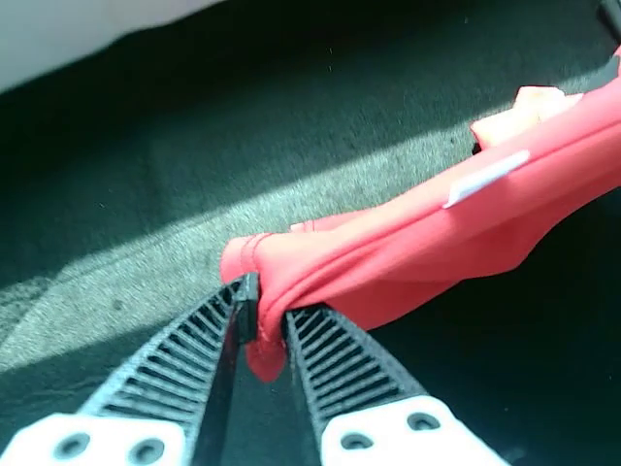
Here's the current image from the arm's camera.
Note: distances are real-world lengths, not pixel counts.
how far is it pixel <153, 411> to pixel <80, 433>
About 13 millimeters apart.
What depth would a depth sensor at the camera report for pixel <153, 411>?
The depth is 81 millimeters.
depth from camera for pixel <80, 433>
72 millimeters, roughly.
